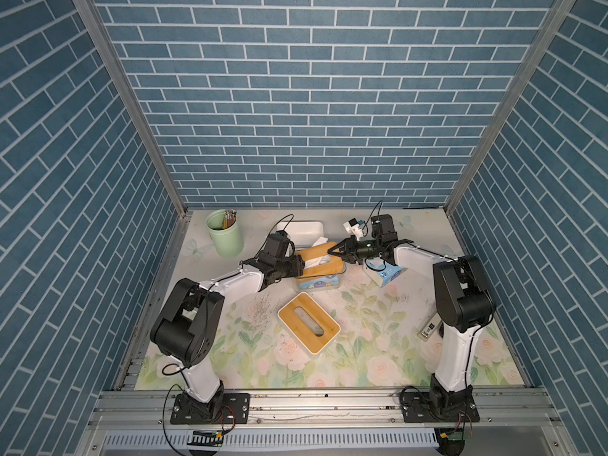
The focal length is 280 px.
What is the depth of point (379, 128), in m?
0.974
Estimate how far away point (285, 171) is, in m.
1.115
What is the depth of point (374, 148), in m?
1.040
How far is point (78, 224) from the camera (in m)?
0.692
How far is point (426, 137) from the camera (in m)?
1.008
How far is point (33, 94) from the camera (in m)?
0.579
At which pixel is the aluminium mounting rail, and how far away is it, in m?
(112, 411), 0.760 m
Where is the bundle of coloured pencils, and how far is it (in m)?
(229, 216), 0.958 m
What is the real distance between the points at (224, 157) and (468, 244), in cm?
103.7
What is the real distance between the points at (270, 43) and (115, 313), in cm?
89.9
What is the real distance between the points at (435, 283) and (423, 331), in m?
0.356
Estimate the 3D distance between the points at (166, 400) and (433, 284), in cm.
73.2
